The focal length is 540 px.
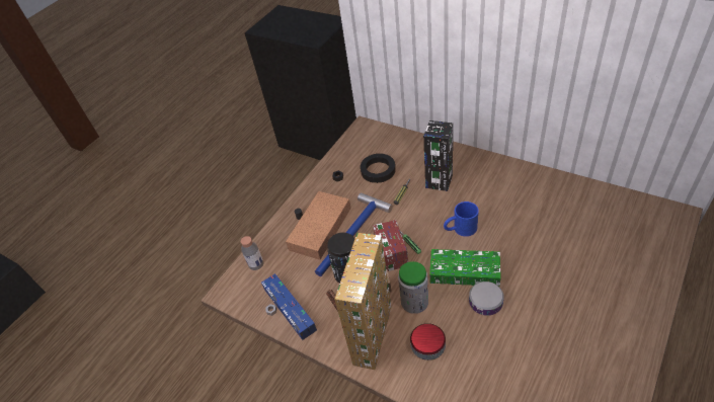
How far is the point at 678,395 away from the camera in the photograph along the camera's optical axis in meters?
1.969

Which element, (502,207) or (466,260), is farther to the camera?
(502,207)

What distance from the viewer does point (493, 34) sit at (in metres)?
1.480

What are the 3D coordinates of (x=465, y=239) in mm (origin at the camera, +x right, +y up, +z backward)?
(306, -109, -1536)

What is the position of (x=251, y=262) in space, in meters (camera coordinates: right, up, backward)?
(-0.298, -0.175, -1.524)

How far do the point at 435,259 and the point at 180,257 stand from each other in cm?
167.3

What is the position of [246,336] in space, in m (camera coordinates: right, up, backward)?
(-0.483, -0.594, -2.348)

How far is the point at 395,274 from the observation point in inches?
58.33

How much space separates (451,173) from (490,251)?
324mm

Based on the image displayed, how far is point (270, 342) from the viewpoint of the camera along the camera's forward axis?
2313mm

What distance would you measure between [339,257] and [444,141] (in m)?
0.447

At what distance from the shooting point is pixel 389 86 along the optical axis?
1.805m

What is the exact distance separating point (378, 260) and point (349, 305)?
0.138 meters

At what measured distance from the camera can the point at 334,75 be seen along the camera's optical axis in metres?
2.668

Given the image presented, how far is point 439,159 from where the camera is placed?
158.5 centimetres

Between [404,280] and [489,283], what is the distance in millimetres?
242

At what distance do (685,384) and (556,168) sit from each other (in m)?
1.021

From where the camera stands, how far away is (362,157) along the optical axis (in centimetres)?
182.5

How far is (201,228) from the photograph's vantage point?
2.829 m
